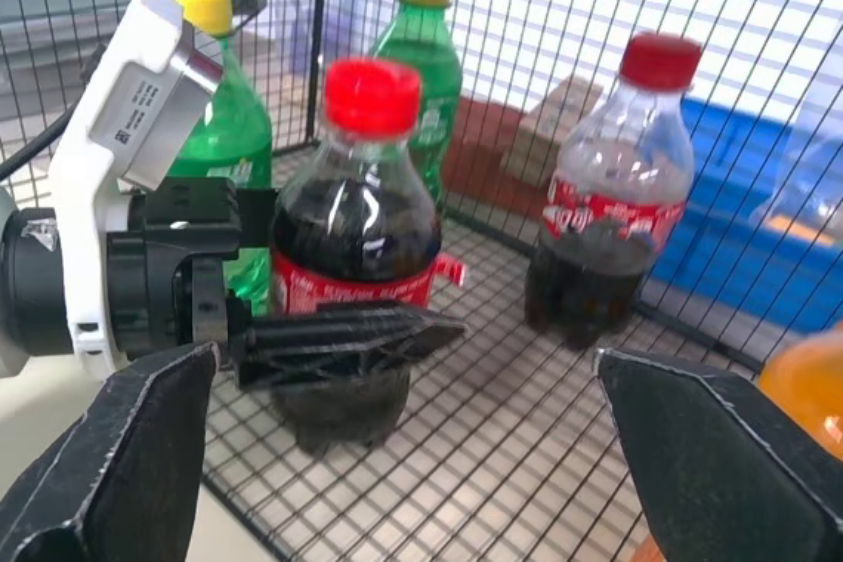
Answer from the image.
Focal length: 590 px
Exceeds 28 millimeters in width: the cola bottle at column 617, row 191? Yes
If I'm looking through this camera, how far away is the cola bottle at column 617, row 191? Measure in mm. Around 267 millimeters
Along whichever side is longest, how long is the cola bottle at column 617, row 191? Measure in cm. Around 16 centimeters
